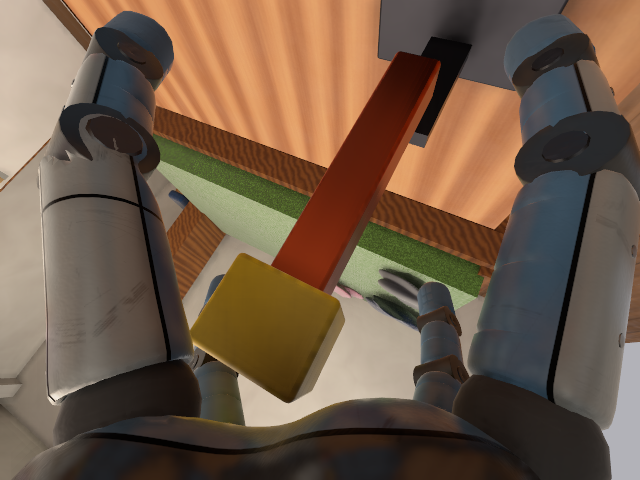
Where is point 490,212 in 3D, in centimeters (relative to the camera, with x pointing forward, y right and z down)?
(34.8, 19.7, -3.2)

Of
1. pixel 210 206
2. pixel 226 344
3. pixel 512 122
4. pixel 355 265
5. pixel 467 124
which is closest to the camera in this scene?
pixel 226 344

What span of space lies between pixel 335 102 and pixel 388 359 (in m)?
2.55

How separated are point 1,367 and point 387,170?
403.5 centimetres

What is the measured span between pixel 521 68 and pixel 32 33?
2.51m

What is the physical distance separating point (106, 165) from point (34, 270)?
355.3cm

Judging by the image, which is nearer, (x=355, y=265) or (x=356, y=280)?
(x=355, y=265)

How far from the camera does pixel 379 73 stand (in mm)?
259

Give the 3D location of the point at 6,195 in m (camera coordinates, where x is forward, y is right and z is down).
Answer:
(2.246, -2.333, -0.331)

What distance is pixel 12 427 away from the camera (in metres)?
2.58

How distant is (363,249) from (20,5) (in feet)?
7.15

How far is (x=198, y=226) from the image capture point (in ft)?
8.56

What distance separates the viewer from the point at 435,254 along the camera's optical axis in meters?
1.39

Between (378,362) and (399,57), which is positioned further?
(378,362)

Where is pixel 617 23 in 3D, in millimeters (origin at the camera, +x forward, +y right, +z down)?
(162, 160, -116)

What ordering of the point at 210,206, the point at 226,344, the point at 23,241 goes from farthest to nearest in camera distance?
the point at 23,241 → the point at 210,206 → the point at 226,344

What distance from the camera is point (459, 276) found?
1338mm

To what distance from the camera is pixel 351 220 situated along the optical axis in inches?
4.02

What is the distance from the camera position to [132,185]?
0.185 ft

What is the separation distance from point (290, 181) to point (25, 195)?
228.0cm

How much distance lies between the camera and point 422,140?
0.17m

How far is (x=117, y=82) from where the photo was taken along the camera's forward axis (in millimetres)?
69

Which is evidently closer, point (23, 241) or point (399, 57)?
point (399, 57)
